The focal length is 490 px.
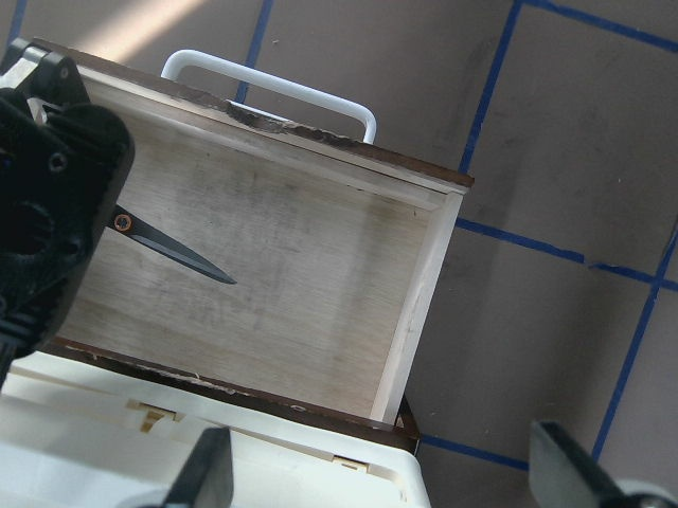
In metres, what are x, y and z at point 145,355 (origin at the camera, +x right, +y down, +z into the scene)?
(-0.157, 0.080, 0.395)

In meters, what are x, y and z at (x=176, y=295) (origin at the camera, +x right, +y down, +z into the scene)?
(-0.132, 0.032, 0.397)

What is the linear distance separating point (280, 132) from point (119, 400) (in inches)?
7.93

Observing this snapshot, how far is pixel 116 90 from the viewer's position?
0.36m

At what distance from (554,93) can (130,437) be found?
19.16 inches

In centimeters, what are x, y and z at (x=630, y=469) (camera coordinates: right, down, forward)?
(32.1, 23.6, 54.0)

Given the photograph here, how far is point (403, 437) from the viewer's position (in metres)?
0.32

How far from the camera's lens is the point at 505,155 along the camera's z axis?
509mm

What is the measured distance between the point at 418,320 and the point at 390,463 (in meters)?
0.10

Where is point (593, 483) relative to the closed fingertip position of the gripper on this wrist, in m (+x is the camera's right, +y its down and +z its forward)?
(0.045, -0.006, -0.050)

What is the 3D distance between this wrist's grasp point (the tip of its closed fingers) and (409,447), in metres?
0.18

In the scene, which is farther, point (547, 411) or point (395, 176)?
point (547, 411)

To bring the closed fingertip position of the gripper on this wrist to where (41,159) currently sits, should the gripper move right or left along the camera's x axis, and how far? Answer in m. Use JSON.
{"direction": "left", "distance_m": 0.107}

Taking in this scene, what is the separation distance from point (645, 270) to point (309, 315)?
37.0cm

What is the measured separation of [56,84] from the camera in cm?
22.6

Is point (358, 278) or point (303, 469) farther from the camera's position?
point (358, 278)

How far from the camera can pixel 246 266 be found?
1.314 feet

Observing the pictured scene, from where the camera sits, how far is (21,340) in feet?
0.65

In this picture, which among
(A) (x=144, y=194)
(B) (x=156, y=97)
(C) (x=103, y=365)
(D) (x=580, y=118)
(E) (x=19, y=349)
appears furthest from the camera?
(D) (x=580, y=118)

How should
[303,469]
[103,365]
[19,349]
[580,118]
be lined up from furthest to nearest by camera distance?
[580,118], [103,365], [303,469], [19,349]

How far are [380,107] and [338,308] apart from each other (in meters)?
0.22

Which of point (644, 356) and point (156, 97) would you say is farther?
point (644, 356)

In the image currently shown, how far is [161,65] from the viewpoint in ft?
1.64

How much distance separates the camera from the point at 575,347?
1.731 ft

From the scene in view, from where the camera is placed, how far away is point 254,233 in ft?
1.32

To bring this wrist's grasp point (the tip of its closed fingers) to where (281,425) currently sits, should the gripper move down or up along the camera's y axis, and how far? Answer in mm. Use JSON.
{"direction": "down", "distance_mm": 47}

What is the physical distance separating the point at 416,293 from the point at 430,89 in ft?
0.79
